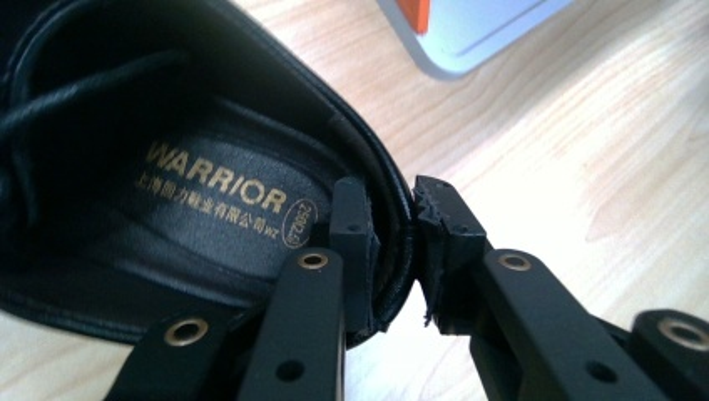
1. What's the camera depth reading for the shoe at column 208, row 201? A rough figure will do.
approx. 16 cm
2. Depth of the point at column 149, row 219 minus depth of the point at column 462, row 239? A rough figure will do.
approx. 7 cm
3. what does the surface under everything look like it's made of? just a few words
light wood or wood-look laminate
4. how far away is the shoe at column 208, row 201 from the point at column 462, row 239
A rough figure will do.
approx. 12 cm
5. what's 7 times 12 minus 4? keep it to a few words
it's 80
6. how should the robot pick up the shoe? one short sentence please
pinch the rim firmly between the jaws and lift it slowly so it doesn't swing or slip.
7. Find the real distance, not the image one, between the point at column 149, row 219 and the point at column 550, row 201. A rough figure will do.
approx. 22 cm
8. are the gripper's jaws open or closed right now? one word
closed
